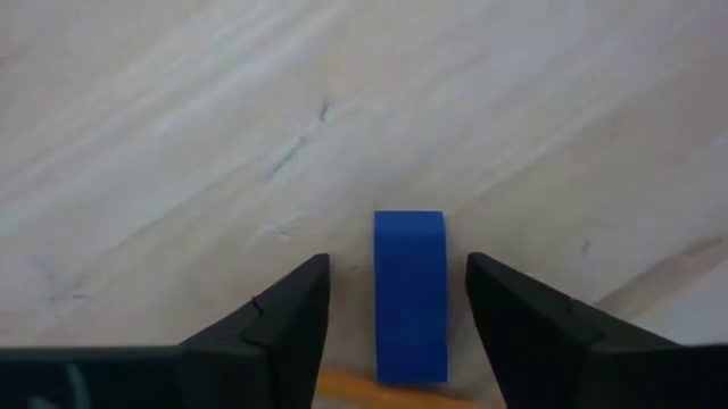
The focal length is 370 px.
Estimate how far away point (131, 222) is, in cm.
11.4
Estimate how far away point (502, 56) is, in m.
0.113
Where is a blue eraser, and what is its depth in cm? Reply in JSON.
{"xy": [411, 256], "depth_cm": 10.4}
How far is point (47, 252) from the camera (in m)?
0.115
